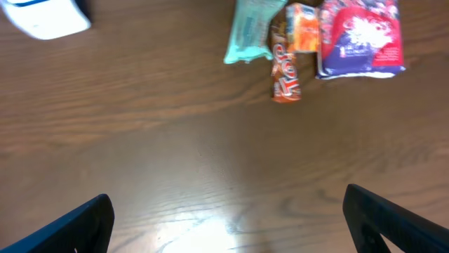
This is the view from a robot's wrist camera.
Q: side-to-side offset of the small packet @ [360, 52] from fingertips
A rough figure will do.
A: right: 9 in
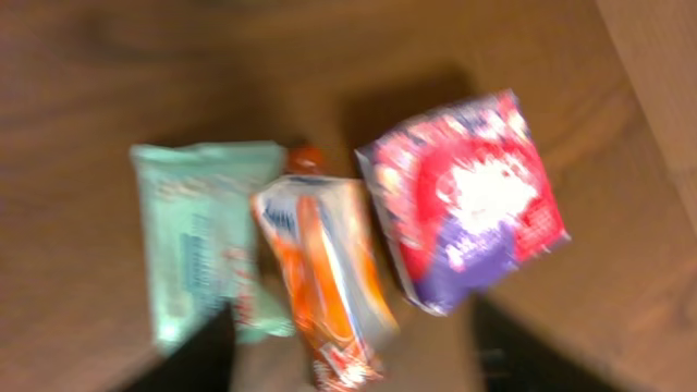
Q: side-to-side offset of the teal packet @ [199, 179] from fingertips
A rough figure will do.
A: left: 3 in
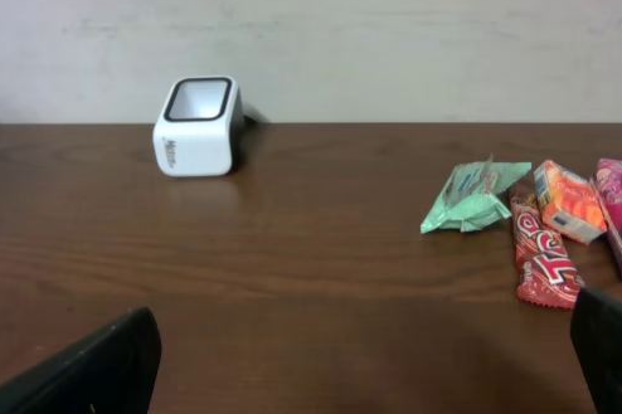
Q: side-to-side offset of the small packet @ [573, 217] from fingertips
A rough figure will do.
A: right: 7 in
